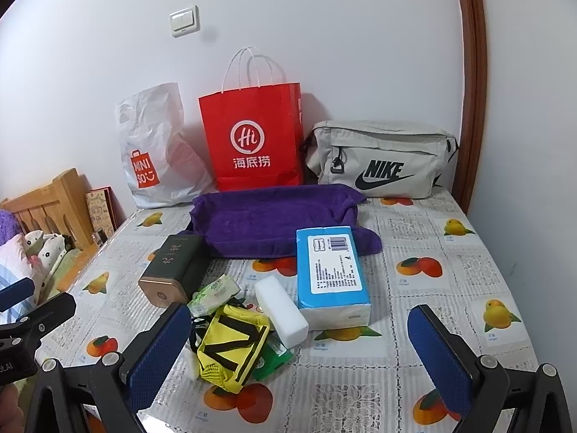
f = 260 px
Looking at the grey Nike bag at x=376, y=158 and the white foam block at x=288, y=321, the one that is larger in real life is the grey Nike bag.
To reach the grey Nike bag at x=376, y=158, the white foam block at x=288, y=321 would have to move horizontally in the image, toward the right.
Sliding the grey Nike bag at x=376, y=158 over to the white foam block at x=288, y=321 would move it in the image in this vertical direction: down.
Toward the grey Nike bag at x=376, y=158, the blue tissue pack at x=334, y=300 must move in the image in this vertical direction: up.
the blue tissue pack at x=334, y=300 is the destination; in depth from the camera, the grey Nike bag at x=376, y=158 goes closer
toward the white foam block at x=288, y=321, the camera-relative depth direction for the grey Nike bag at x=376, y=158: closer
